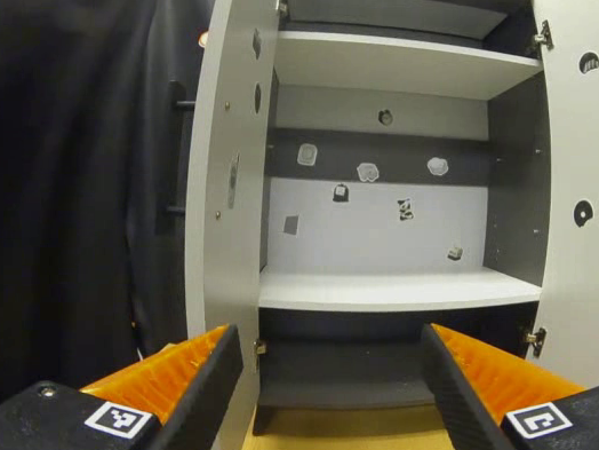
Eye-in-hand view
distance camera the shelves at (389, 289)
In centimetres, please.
36.0 cm
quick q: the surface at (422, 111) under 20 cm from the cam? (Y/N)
N
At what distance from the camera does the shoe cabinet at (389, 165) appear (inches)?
17.8 in
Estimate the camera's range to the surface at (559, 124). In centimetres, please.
26.1 cm
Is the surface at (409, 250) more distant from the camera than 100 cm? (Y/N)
N
